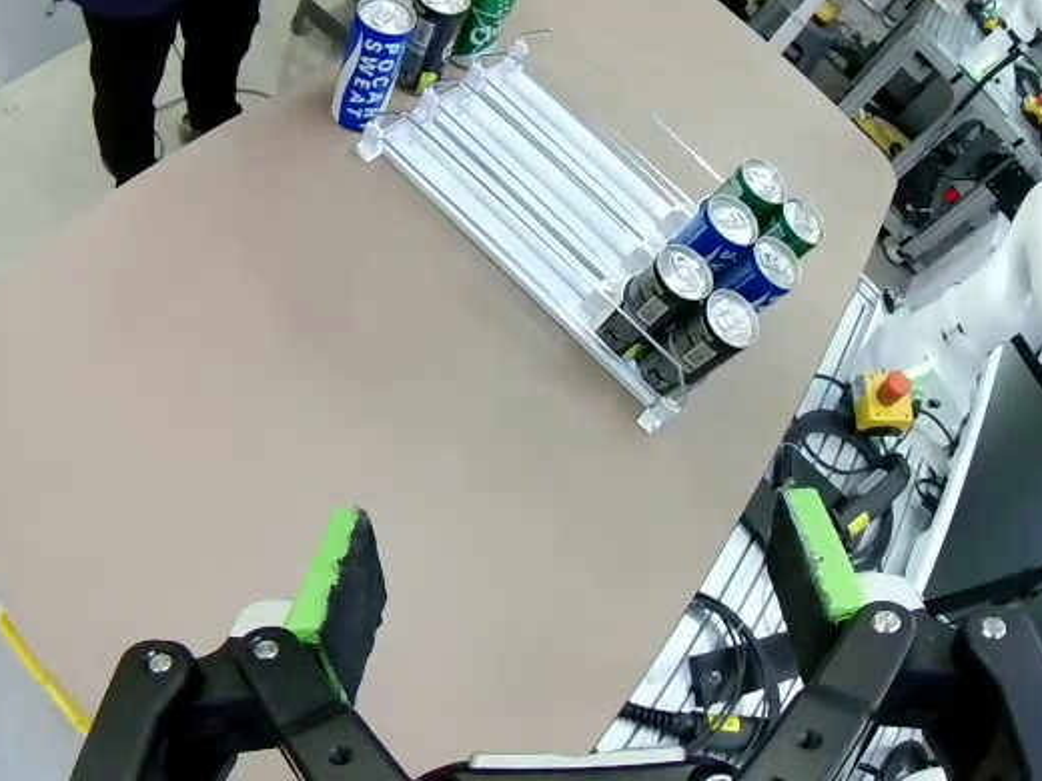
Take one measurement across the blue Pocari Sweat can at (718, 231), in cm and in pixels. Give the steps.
Actual size ≈ 5.7 cm
Opposite edges: (696, 213), (747, 255)
Size in the image = √((747 - 696)² + (255 - 213)²) = 66 px
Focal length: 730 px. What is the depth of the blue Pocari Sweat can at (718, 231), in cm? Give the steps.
Depth = focal length · actual size / size in the image = 730 · 5.7 / 66 = 63.0 cm
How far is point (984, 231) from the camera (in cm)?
205.5
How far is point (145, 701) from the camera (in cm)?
9.4
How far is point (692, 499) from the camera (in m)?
0.625
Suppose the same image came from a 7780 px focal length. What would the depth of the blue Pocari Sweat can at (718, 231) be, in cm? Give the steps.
Depth = focal length · actual size / size in the image = 7780 · 5.7 / 66 = 671.9 cm
